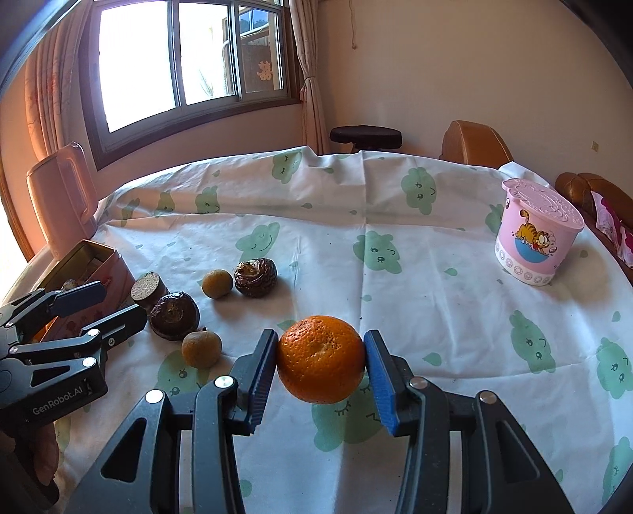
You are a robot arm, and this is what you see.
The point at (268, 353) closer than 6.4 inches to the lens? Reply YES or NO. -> YES
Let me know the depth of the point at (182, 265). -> 9.2 inches
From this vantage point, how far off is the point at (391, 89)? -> 66.4 inches
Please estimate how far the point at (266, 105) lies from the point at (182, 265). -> 72.9 inches
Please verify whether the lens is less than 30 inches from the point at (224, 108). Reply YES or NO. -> NO
